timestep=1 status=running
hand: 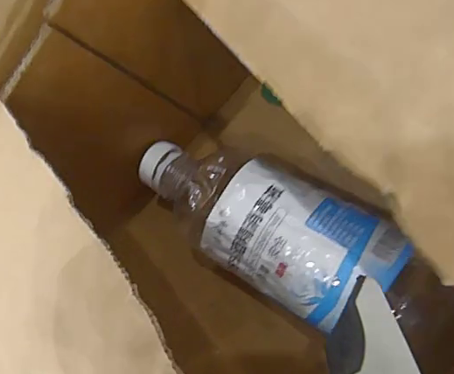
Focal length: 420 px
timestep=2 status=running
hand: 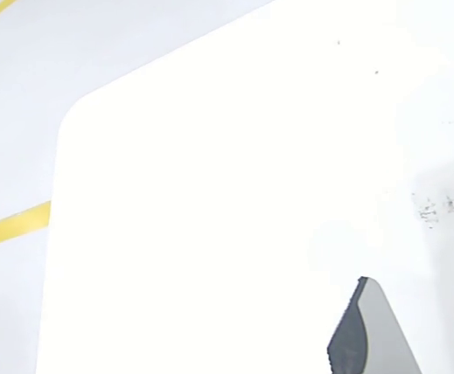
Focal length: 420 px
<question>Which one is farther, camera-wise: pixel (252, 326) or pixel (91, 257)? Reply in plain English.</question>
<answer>Comparing how far pixel (252, 326) and pixel (91, 257) are from the camera, the farther is pixel (91, 257).</answer>
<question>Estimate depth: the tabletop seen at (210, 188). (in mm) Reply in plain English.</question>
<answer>The tabletop seen at (210, 188) sits 430 mm from the camera.</answer>
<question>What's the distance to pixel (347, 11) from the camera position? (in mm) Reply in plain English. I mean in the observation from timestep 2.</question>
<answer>The estimated depth of pixel (347, 11) from the camera is 455 mm.</answer>
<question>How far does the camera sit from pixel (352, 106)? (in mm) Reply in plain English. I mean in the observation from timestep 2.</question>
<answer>Along the camera's viewing axis, pixel (352, 106) is 408 mm out.</answer>
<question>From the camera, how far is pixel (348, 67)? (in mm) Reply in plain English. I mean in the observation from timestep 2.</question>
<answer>Along the camera's viewing axis, pixel (348, 67) is 426 mm out.</answer>
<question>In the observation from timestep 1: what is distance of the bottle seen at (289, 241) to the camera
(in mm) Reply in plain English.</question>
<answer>From the lens, the bottle seen at (289, 241) is about 210 mm away.</answer>
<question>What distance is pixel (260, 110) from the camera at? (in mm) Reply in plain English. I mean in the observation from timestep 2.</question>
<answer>The camera is separated from pixel (260, 110) by 447 mm.</answer>
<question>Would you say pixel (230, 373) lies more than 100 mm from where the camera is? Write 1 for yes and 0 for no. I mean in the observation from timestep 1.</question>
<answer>1</answer>
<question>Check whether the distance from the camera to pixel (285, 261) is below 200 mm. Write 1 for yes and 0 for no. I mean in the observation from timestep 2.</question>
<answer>0</answer>
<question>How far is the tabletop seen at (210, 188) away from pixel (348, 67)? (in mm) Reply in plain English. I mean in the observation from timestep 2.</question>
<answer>The tabletop seen at (210, 188) and pixel (348, 67) are 164 mm apart.</answer>
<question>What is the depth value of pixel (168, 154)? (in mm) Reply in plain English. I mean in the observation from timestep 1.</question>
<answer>The depth of pixel (168, 154) is 262 mm.</answer>
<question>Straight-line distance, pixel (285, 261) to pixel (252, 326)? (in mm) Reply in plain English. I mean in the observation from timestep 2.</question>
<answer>The segment joining pixel (285, 261) and pixel (252, 326) has a length of 62 mm.</answer>
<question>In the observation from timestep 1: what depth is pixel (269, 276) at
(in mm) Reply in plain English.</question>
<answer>The z-distance from the camera to pixel (269, 276) is 219 mm.</answer>
